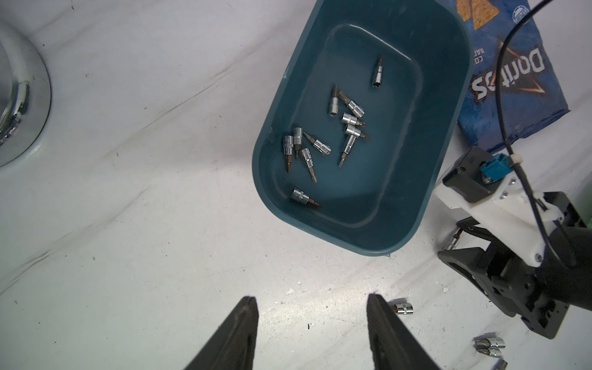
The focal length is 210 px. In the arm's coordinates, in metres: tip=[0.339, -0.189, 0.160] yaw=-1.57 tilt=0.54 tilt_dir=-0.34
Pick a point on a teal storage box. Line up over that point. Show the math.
Teal storage box: pixel (373, 195)
Where the gripper would land: (278, 237)
Offset right in the image ≈ 0.115 m
Offset up in the image ≈ 0.043 m
Image right, in the arm's axes = (cos(yaw), sin(yaw)) = (cos(-1.57), sin(-1.57)) = (0.001, -1.000)
Image up, in the arm's axes = (-sin(yaw), cos(yaw)) = (1.000, 0.001)
Move = offset right · image right + offset up · image up = 0.115 · (0.001, -1.000) + 0.043 · (1.000, 0.001) = (0.043, -0.115) m
New position = tip + move = (0.339, -0.189) + (0.043, -0.115) = (0.382, -0.304) m
Length of the move = √(0.043² + (-0.115)²) = 0.123 m
Already lined up (within 0.02 m)? 0.123 ≥ 0.02, so no
